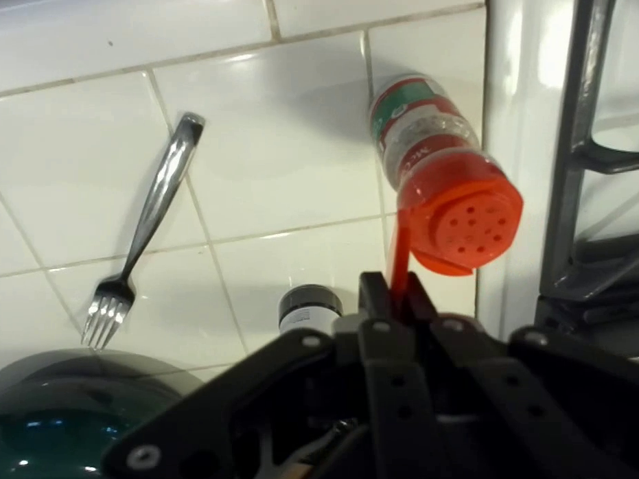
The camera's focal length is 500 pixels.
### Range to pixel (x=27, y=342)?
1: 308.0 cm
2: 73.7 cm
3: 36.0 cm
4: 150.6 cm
3

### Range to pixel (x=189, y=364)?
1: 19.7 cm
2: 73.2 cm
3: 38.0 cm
3

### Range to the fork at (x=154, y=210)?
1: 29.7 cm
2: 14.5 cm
1

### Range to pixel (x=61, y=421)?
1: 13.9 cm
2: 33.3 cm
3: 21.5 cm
2

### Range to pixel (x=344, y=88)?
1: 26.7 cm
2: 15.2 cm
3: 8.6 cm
1

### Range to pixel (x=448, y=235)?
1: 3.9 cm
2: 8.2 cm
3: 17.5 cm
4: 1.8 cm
3

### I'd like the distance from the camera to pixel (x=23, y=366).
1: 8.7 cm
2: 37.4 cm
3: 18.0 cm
2

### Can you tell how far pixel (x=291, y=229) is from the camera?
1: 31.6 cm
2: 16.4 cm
1

